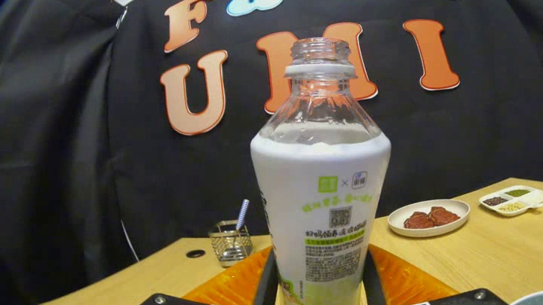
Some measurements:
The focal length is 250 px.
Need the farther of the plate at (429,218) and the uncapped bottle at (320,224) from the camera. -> the plate
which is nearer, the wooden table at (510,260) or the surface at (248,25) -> the wooden table at (510,260)
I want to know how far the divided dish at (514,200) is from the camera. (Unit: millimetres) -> 308 millimetres
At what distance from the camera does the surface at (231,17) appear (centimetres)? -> 75.4 centimetres
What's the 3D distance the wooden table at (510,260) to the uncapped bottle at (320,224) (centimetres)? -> 32.8 centimetres
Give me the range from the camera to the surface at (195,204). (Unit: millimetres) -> 788 millimetres
